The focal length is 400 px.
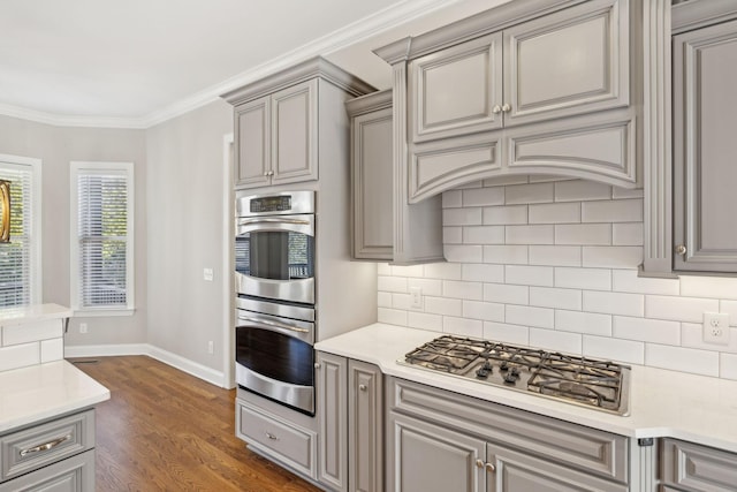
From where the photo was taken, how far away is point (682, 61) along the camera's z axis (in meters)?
1.42

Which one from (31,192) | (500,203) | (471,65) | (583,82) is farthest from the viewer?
(31,192)

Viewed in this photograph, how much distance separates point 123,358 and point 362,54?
14.4 feet

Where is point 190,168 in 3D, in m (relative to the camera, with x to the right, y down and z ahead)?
(-1.90, -0.82, 4.25)

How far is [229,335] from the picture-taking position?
383 centimetres

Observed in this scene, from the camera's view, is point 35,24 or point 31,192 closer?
point 35,24

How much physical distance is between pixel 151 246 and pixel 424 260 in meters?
3.92

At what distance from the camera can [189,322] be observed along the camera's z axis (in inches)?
168

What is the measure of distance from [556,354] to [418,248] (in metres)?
0.86

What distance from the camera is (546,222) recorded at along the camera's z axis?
6.70ft

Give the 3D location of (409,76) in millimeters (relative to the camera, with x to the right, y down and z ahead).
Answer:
(211, -873, 2059)

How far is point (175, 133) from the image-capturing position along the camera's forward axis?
4.45m

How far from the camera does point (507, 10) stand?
5.63 feet

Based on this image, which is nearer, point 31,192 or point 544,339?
point 544,339

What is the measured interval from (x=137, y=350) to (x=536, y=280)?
476cm

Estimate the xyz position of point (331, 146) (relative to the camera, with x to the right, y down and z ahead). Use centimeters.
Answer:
(-22, -58, 233)

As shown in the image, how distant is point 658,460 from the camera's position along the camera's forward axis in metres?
1.30

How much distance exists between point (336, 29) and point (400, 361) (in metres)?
2.24

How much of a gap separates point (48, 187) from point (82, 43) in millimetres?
2313

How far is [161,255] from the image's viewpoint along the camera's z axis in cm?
467

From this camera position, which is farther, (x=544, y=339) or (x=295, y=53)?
(x=295, y=53)

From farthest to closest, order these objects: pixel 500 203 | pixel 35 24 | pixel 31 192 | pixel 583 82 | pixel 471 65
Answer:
pixel 31 192
pixel 35 24
pixel 500 203
pixel 471 65
pixel 583 82

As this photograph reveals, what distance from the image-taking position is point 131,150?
4836mm
